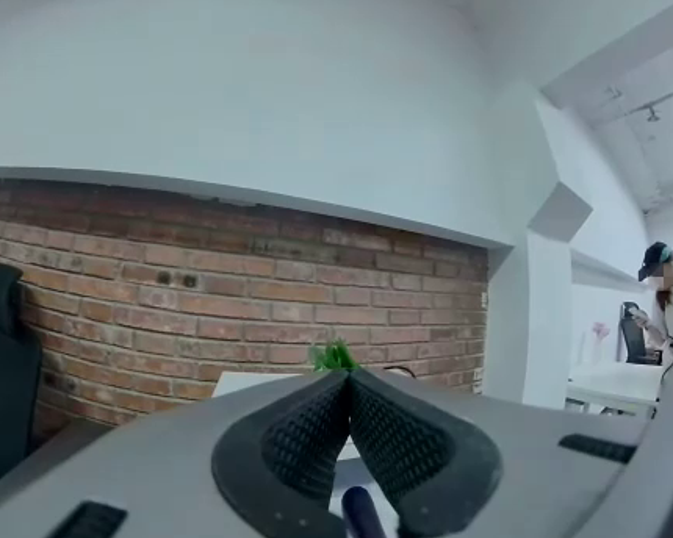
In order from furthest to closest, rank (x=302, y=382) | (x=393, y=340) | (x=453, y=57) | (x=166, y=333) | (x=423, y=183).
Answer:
(x=453, y=57)
(x=393, y=340)
(x=423, y=183)
(x=166, y=333)
(x=302, y=382)

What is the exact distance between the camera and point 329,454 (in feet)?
0.296

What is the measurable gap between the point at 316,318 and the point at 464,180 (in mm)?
655

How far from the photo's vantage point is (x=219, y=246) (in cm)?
58.7

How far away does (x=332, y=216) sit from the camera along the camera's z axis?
2.258 ft

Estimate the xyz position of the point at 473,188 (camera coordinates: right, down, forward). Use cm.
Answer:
(47.3, -27.8, 71.5)

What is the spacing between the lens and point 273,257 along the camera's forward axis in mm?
628

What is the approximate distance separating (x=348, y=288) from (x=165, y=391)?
0.574 m

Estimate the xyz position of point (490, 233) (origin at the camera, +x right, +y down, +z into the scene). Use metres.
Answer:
(0.533, -0.119, 0.718)

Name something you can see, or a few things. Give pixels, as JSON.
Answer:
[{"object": "eggplant", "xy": [365, 523]}]

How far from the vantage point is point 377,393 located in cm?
8.8

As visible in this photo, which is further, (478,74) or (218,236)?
(478,74)

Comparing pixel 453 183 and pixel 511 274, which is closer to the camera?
pixel 453 183

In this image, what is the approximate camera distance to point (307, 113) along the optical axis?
551 mm

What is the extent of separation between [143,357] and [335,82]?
93.2 cm

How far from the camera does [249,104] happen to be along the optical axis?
1.659 ft

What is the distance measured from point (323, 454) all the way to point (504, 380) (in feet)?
3.135

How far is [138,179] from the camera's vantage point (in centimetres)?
44.0
